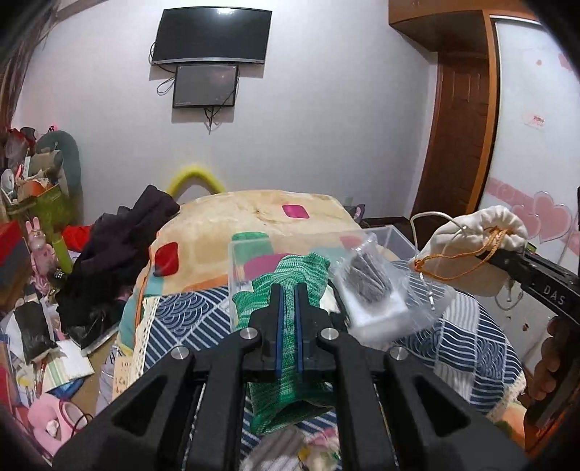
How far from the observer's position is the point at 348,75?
136.3 centimetres

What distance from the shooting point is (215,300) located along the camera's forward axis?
11.21 inches

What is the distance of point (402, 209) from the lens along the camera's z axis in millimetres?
2287

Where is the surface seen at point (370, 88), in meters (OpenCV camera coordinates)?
(0.659, -1.201, 1.466)

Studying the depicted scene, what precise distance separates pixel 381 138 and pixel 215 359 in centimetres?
207.5

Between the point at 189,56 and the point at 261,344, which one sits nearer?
the point at 261,344

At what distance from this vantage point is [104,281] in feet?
1.52

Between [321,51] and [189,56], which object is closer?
[189,56]

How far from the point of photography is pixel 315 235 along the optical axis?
0.31m

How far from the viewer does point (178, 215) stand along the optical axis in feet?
2.31

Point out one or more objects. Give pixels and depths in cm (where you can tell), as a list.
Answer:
- bag (471, 236): 12.4 cm
- dark clothes (120, 246): 55.6 cm
- small packet (369, 283): 24.8 cm
- knit cloth (286, 358)
- blanket (253, 214): 71.1 cm
- bed (467, 337): 23.2 cm

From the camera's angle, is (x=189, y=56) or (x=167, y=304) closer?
(x=167, y=304)

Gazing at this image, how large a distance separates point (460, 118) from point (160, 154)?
2.49m

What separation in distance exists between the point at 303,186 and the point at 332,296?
1.52m

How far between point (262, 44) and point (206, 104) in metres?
0.54

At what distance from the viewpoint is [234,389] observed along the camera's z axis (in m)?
0.05

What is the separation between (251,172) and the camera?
5.022 feet

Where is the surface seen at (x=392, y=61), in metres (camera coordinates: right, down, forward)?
(0.902, -1.527, 1.380)
